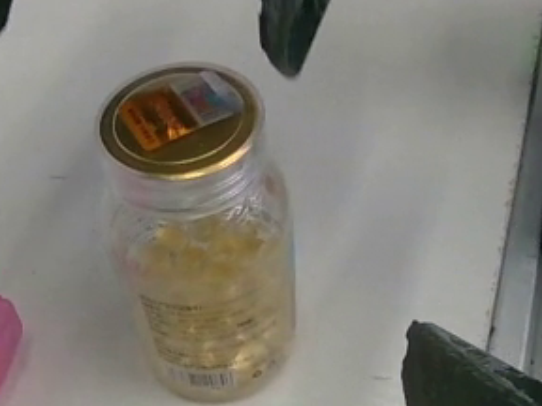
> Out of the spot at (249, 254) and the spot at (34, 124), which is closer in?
It looks like the spot at (249, 254) is nearer.
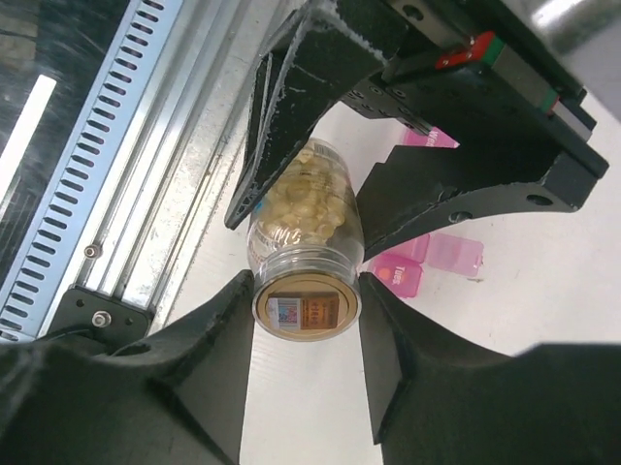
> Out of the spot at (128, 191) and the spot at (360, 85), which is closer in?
It looks like the spot at (360, 85) is nearer.
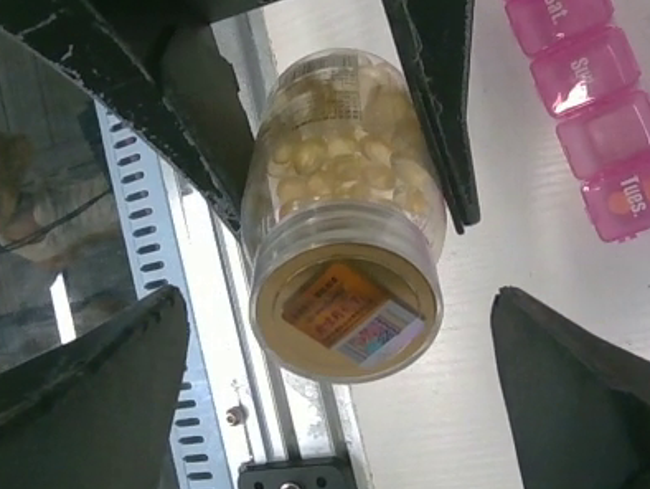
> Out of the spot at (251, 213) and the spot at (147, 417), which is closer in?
It looks like the spot at (147, 417) is nearer.
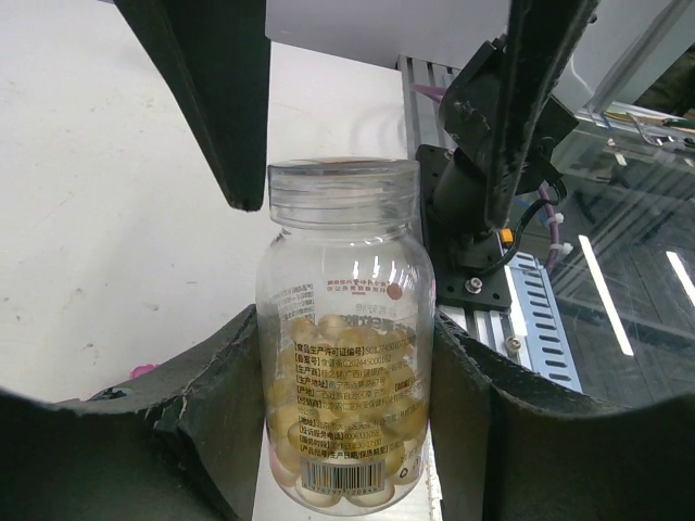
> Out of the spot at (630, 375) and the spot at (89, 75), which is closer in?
It looks like the spot at (630, 375) is nearer.
